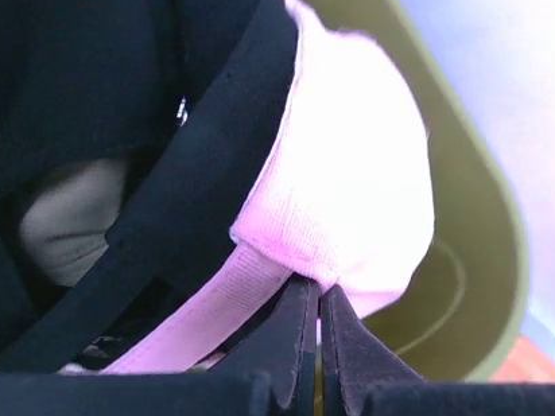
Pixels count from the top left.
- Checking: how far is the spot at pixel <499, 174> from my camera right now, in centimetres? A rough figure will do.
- 26 centimetres
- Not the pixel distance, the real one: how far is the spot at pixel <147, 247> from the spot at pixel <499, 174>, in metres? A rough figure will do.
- 0.18 metres
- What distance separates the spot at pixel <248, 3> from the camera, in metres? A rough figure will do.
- 0.16 metres
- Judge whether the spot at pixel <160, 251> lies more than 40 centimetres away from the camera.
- nope
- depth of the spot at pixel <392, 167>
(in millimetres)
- 156 millimetres
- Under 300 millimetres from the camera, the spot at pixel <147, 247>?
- yep
